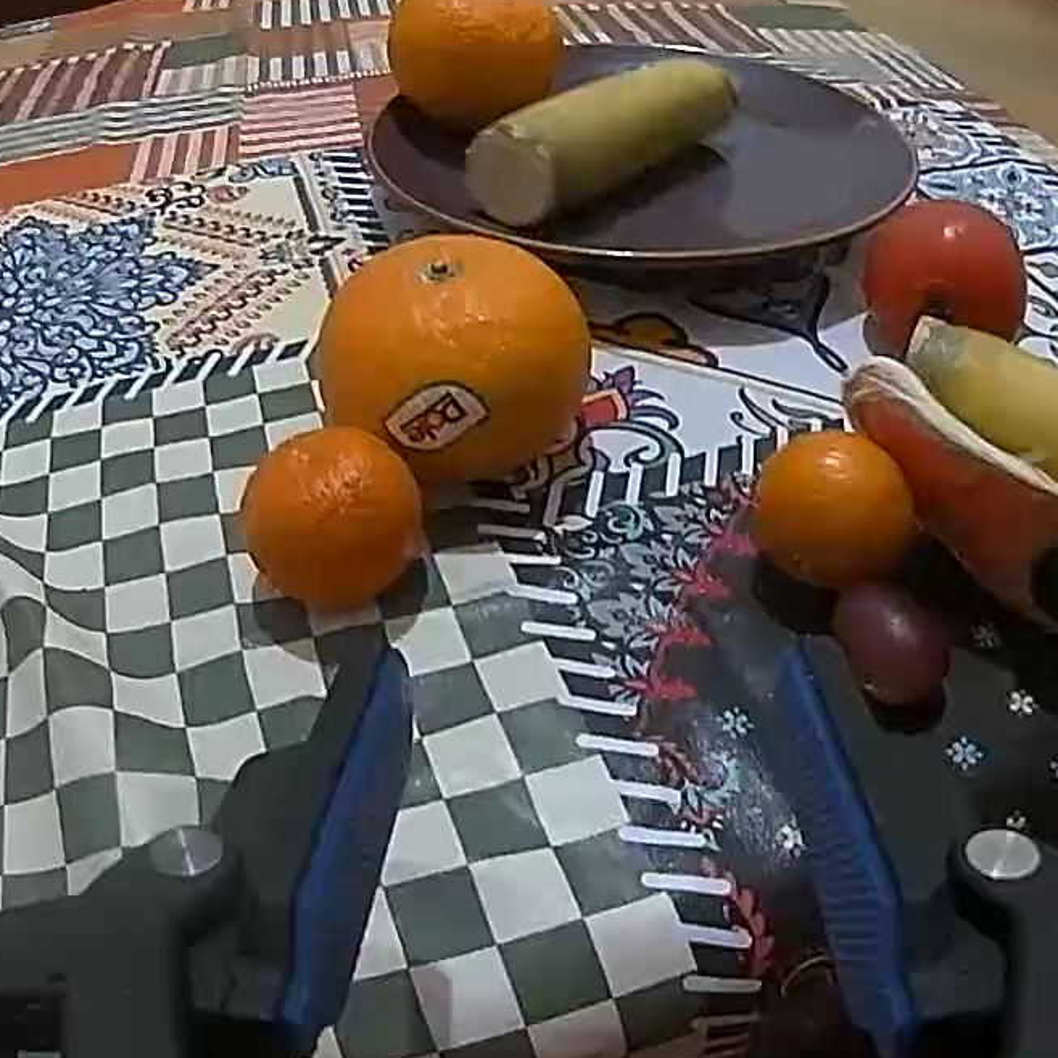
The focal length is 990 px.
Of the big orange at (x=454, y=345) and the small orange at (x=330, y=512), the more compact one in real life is the small orange.
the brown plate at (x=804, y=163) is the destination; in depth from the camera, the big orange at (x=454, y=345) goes farther
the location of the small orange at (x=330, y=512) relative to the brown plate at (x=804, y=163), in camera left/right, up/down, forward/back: 12.9 centimeters left, 11.3 centimeters down and 17.3 centimeters back
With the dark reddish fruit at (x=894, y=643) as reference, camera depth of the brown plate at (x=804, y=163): farther.
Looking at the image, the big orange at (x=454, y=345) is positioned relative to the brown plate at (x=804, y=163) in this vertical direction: down.
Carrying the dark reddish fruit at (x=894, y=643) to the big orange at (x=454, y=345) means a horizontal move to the left in the frame.
